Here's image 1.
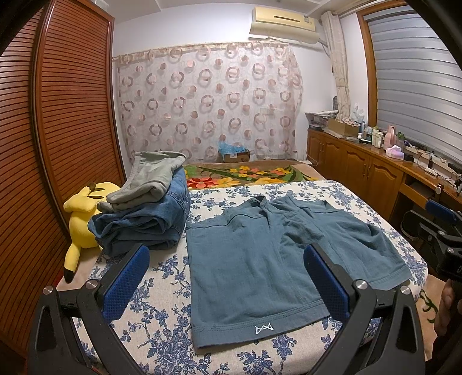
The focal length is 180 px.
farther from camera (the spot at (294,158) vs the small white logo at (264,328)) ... The spot at (294,158)
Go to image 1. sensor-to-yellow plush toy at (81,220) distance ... 483 millimetres
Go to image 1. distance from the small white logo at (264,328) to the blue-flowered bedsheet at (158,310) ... 141 millimetres
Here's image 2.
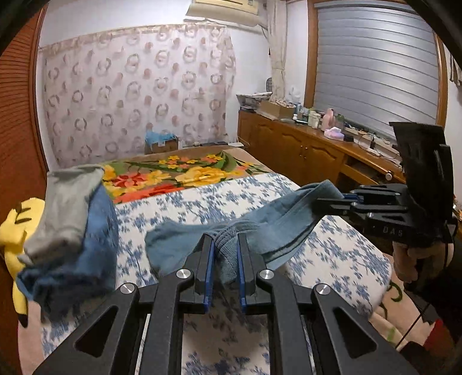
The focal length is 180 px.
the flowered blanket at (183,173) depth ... 1111 millimetres
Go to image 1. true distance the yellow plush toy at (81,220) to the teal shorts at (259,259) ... 610 millimetres
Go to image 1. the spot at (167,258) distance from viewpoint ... 292 millimetres
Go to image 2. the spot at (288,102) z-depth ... 1850 millimetres
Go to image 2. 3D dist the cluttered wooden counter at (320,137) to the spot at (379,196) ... 1325 millimetres
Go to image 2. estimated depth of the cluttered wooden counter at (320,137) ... 1306 millimetres
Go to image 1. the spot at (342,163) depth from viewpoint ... 1582 millimetres
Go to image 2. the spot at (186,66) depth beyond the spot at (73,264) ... 1496 millimetres
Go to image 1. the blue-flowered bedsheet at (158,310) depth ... 195 millimetres
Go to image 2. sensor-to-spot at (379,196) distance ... 164 millimetres
